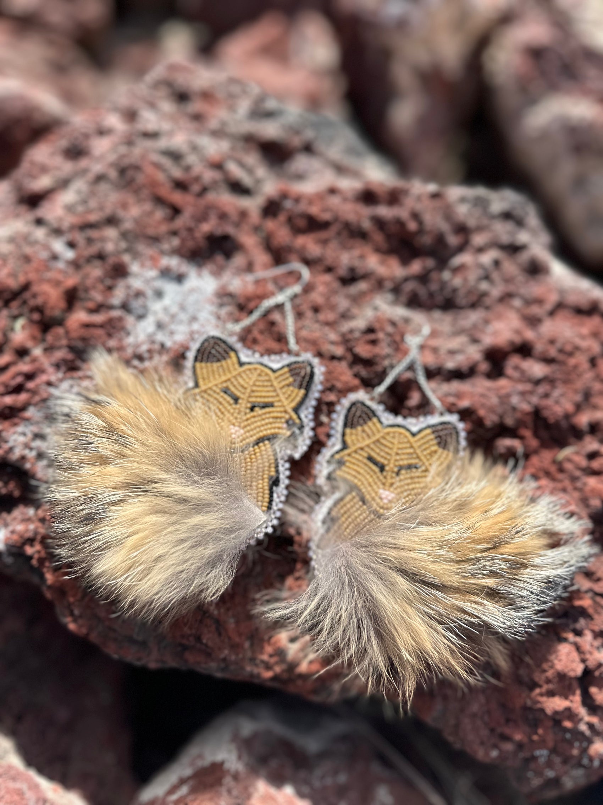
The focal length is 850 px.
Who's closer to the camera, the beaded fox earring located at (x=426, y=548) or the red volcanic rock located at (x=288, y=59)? the beaded fox earring
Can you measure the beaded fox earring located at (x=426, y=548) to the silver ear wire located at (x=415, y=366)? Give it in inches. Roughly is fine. 2in
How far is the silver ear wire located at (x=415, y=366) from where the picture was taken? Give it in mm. 210mm
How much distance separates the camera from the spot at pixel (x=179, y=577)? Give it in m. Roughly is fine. 0.18m
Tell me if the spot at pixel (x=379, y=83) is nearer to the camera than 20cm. no
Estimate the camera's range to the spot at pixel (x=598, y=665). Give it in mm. 193mm
